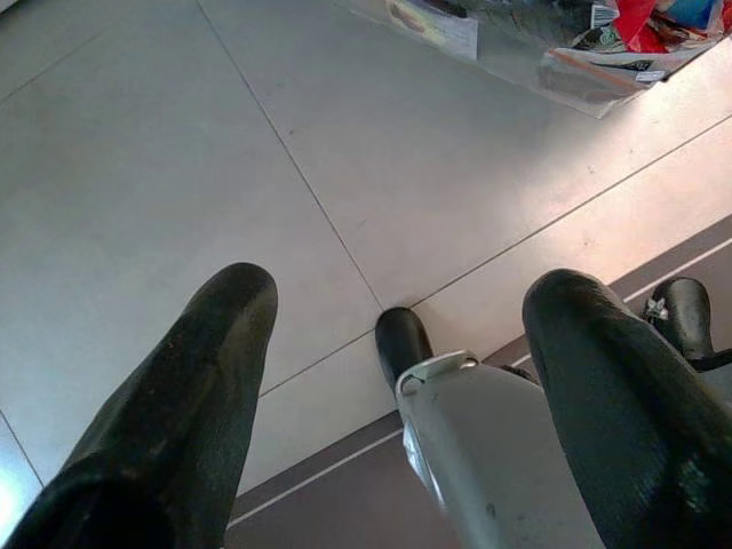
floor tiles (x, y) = (172, 148)
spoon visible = N
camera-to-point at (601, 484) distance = 7.3 centimetres
